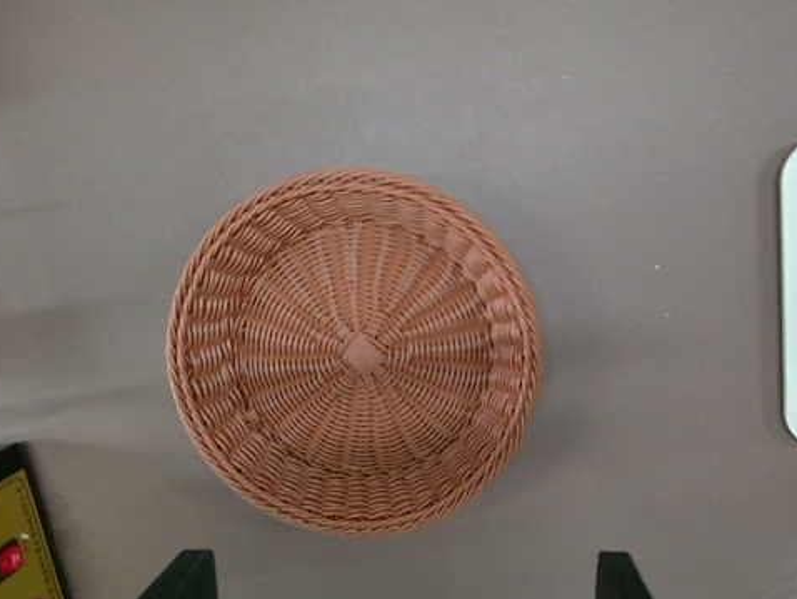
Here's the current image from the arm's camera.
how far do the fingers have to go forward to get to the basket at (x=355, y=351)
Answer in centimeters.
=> That'd be 38.7 cm.
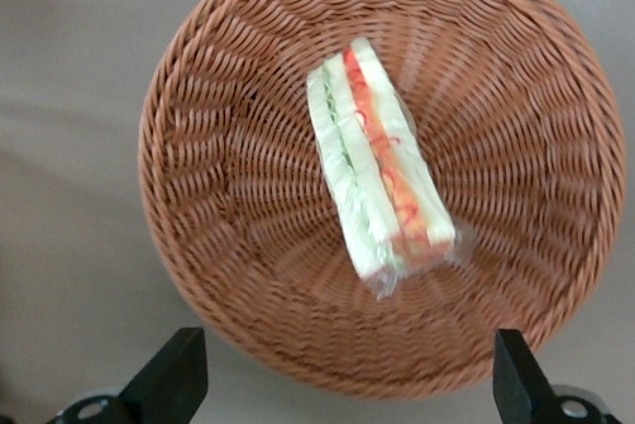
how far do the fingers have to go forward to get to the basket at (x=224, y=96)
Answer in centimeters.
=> That'd be 16.9 cm.
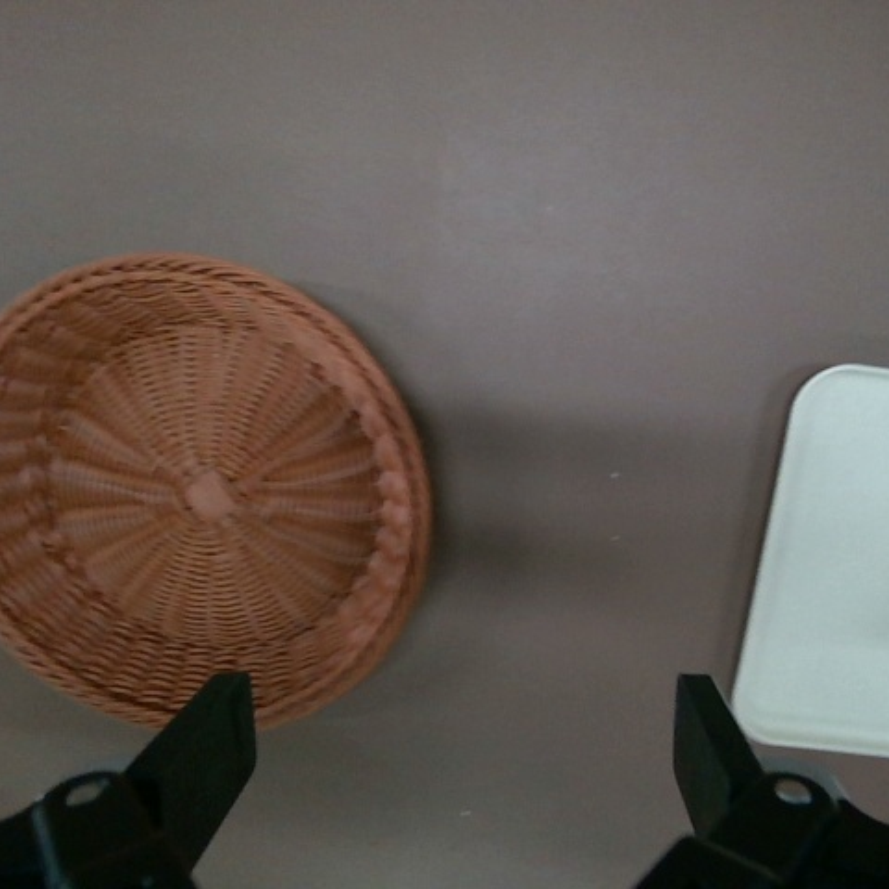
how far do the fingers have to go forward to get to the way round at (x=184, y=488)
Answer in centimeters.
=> That'd be 30.0 cm.
